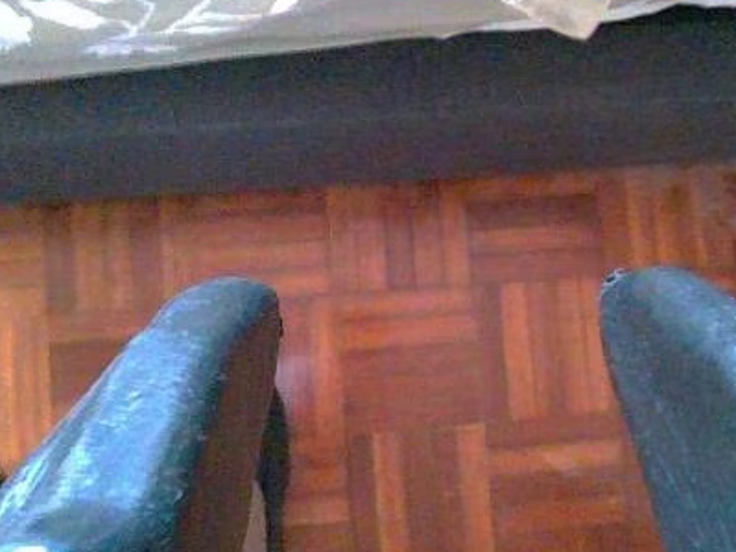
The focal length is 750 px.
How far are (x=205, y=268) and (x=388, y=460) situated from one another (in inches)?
10.31

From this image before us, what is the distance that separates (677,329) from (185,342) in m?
0.053

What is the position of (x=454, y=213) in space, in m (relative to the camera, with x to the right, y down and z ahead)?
(0.086, -0.062, 0.732)

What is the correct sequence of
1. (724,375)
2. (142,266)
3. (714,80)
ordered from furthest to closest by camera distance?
(142,266) > (714,80) > (724,375)

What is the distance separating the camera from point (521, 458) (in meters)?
0.725

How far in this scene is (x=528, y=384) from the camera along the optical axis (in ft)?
2.375

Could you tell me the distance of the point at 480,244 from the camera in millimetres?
730

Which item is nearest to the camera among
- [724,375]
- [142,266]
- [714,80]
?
[724,375]

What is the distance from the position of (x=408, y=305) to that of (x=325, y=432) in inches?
5.98

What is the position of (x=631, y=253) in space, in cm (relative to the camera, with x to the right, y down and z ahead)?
(26.4, -2.2, 72.4)

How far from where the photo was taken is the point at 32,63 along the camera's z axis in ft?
1.295

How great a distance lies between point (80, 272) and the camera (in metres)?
0.717

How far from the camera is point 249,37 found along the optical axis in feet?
1.214

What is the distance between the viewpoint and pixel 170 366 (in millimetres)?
71

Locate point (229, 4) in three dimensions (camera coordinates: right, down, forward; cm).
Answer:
(-6.1, -11.9, 32.7)

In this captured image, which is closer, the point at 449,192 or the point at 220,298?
the point at 220,298

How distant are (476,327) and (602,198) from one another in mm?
180

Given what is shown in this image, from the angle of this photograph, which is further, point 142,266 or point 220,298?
point 142,266

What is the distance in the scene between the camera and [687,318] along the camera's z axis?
8.0 cm

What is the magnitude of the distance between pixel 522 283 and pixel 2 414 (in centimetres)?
51.1

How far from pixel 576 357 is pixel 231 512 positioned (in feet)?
2.243

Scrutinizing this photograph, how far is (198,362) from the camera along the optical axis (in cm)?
7.2
